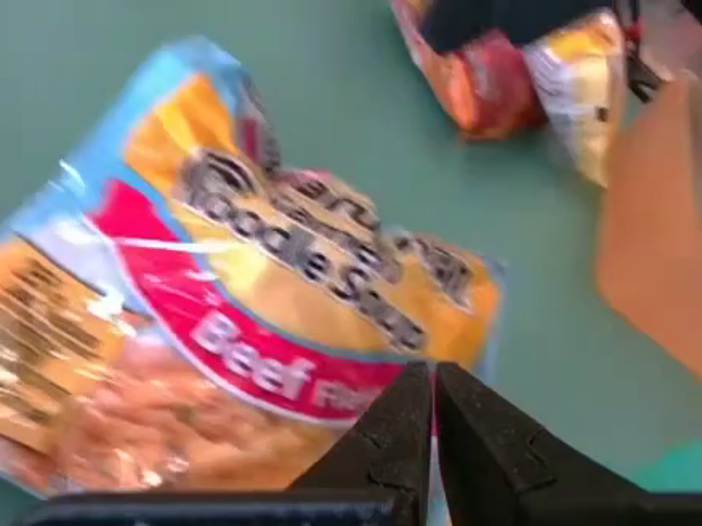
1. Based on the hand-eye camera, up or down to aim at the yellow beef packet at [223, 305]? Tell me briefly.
Direction: up.
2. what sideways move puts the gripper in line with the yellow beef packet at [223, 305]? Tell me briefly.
Approximately 48 millimeters to the left.
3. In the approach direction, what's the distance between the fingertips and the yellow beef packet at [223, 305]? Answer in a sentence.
That'd be 16 millimeters.
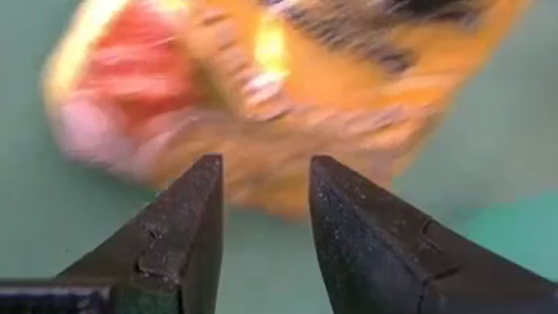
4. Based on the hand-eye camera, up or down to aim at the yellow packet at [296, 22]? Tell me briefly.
Direction: up.
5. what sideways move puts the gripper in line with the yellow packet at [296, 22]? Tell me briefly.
Approximately 9 millimeters to the right.
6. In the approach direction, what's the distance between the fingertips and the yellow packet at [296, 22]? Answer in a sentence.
That'd be 32 millimeters.
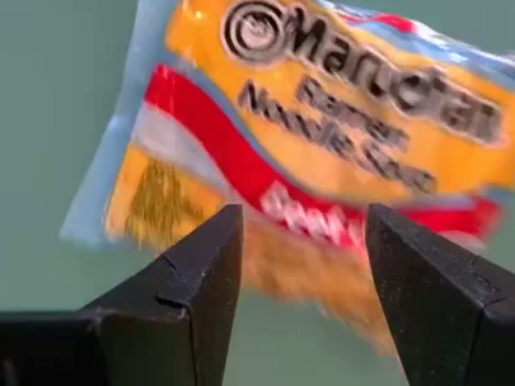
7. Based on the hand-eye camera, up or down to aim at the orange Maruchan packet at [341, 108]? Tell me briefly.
Direction: up.
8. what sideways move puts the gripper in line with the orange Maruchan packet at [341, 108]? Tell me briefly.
Approximately 9 millimeters to the right.
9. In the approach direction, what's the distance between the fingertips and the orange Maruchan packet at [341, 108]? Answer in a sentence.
That'd be 25 millimeters.
